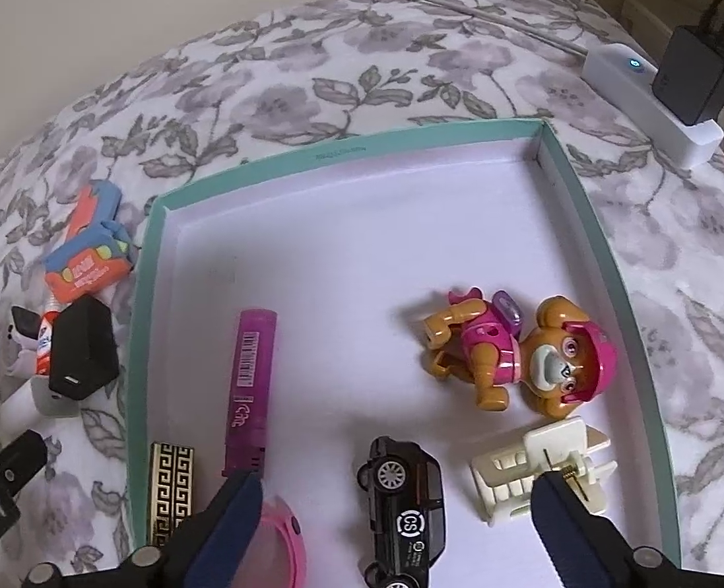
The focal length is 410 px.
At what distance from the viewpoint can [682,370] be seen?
156 mm

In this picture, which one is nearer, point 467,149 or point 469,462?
point 469,462

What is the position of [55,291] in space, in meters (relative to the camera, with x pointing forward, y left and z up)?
(0.227, 0.215, 0.012)

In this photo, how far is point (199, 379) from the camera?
0.643 ft

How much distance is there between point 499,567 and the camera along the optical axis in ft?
0.439

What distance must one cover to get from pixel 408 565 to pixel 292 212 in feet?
0.620

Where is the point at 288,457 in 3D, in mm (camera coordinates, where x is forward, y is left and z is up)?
(171, 34, -72)

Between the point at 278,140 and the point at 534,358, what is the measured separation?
0.217 metres

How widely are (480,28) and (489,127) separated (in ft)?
0.595

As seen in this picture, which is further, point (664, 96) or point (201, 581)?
point (664, 96)

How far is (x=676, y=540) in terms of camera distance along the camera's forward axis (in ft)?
0.332

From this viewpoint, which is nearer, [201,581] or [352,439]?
[201,581]

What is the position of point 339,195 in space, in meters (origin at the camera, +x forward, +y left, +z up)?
(0.230, 0.013, 0.057)

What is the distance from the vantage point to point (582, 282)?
18.2 centimetres

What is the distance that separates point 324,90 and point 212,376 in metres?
0.220

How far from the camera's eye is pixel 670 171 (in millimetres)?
209

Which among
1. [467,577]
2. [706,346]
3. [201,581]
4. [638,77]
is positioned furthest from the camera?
[638,77]

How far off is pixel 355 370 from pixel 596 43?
0.367 m

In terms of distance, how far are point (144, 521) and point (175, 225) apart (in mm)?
173

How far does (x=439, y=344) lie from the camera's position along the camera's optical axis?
163mm

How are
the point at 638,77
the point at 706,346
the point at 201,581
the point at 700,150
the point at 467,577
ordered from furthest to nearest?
the point at 638,77, the point at 700,150, the point at 706,346, the point at 467,577, the point at 201,581

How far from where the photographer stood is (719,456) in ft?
0.435

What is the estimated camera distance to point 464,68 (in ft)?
0.898
